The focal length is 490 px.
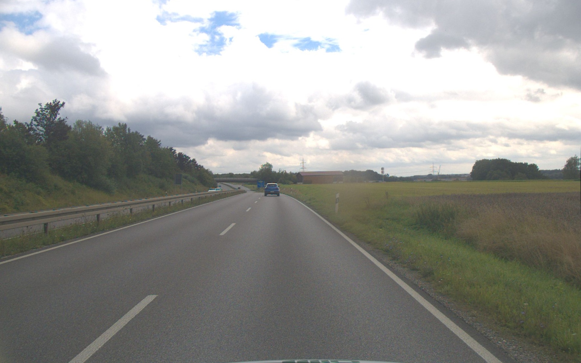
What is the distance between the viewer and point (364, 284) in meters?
7.47

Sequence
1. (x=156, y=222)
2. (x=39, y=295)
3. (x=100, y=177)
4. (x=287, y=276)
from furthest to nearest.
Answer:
(x=100, y=177)
(x=156, y=222)
(x=287, y=276)
(x=39, y=295)

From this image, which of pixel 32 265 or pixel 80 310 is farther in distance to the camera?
pixel 32 265

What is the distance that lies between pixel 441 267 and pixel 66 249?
27.7 ft

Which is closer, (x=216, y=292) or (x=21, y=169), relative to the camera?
(x=216, y=292)

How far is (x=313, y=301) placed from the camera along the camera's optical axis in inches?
247

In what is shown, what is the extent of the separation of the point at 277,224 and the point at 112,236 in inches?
240

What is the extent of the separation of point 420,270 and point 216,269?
359 cm

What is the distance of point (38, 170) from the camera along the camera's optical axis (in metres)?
46.0

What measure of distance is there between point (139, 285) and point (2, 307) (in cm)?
181

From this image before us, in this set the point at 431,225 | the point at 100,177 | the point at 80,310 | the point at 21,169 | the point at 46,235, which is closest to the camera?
the point at 80,310

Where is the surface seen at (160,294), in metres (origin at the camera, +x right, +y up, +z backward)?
(-1.83, -1.50, -6.64)

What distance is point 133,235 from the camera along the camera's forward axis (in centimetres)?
1426

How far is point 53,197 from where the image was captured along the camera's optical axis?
44.9 metres

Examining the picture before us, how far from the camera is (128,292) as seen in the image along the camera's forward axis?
6.83m

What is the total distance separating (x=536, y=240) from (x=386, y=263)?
4119 mm

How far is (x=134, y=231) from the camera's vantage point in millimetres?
15293

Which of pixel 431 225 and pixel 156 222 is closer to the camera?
pixel 431 225

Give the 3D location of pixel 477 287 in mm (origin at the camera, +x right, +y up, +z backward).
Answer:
(2590, -1476, -6941)

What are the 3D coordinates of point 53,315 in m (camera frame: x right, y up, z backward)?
(-2.76, -1.49, -5.58)

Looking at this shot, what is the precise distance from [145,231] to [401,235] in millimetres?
7903

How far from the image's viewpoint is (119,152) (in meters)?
68.9

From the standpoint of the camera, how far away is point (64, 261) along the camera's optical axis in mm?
9554
